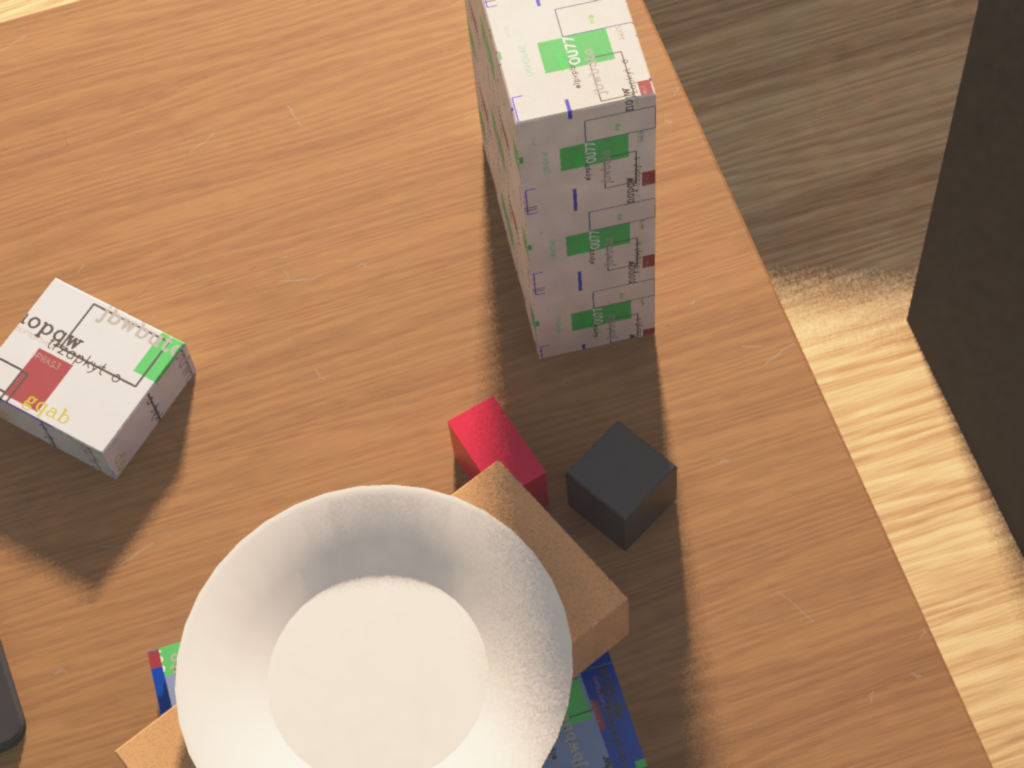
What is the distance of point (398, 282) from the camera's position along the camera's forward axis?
105.2 centimetres

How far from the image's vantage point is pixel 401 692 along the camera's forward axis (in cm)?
84.3

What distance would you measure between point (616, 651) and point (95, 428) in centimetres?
28.5

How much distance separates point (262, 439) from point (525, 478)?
0.492 feet

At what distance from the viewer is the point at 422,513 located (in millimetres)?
871

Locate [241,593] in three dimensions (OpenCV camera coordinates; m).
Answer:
(-0.119, 0.092, 0.860)

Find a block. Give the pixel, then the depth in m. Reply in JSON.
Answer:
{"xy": [495, 441], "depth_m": 0.960}

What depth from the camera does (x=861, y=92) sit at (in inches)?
79.33

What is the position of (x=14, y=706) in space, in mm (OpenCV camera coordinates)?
(-239, 155, 940)

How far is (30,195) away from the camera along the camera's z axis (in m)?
1.094

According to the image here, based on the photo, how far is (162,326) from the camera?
41.25 inches

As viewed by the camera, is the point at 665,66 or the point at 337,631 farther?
the point at 665,66

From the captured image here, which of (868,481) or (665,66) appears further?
(868,481)

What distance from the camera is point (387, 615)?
861 mm

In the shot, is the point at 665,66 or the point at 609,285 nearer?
the point at 609,285

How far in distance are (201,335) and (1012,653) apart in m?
0.941

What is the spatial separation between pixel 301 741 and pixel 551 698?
0.358 feet

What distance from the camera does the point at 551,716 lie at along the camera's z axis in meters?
0.820
